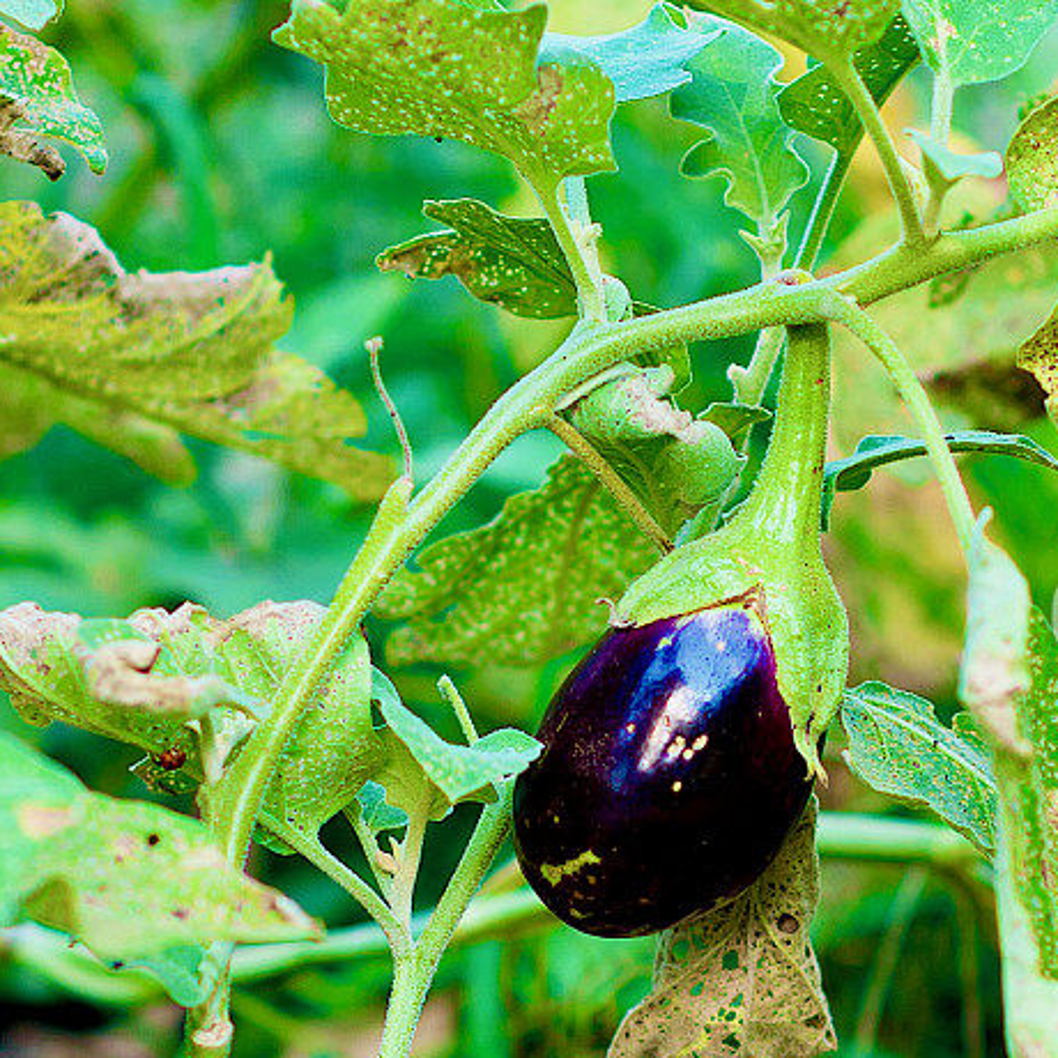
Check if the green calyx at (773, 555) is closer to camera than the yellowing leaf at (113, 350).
yes
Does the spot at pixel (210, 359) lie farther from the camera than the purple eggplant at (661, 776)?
yes
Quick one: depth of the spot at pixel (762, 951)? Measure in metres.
0.66
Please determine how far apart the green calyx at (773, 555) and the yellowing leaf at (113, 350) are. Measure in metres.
0.21
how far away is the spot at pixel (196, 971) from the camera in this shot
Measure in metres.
0.58
